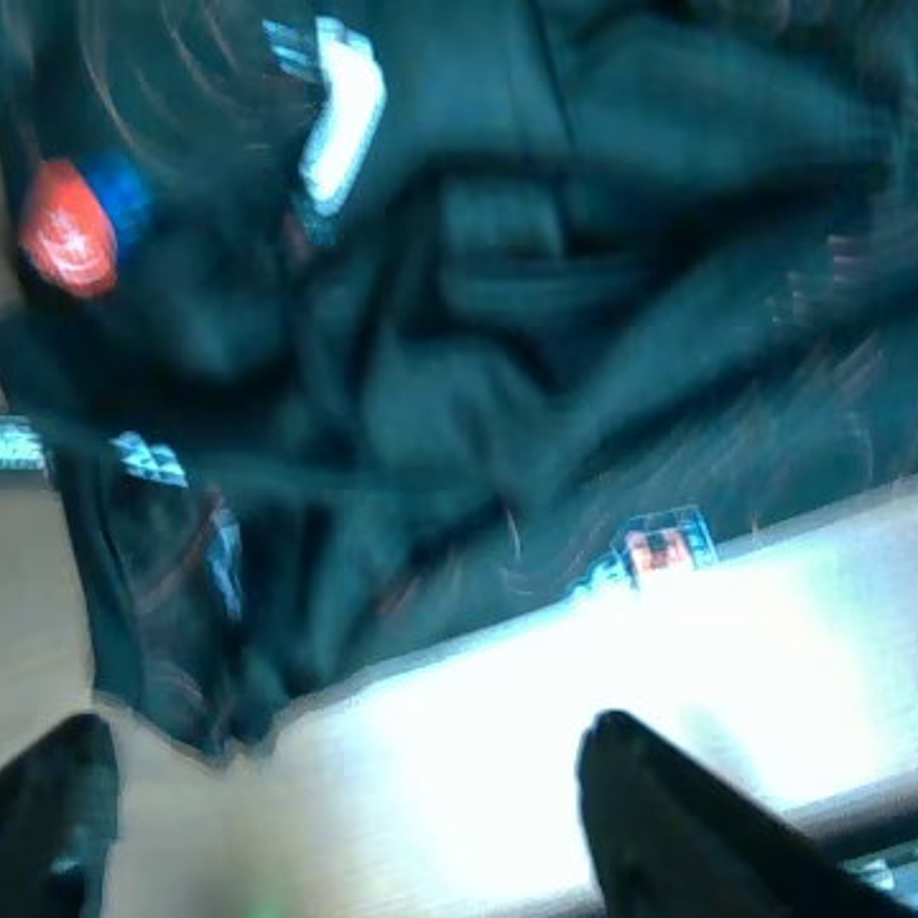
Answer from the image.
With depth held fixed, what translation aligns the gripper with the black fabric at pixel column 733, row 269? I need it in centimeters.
10.6 to the right; 1.9 up
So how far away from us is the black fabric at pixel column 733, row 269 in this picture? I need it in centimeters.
22.8
